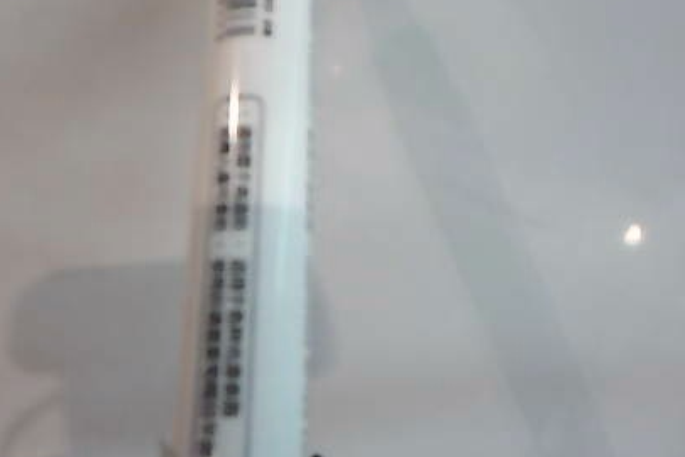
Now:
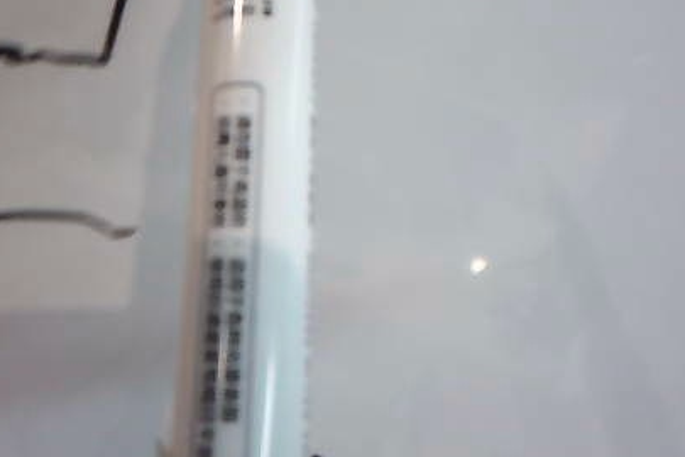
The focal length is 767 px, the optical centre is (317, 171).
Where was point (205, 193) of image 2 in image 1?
moved
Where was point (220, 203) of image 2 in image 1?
moved
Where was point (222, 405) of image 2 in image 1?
moved
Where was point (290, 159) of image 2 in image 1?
moved
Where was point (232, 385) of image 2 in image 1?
moved
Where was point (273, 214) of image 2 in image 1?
moved
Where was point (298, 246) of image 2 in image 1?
moved
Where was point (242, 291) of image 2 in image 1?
moved
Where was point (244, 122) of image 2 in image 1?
moved
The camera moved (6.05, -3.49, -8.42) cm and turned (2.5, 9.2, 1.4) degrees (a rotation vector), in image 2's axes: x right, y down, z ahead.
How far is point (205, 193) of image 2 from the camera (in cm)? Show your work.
In image 1: it moved, so can't triangulate
Depth by eye ≈ 9.1 cm
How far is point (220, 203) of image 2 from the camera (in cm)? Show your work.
In image 1: it moved, so can't triangulate
Depth by eye ≈ 9.0 cm
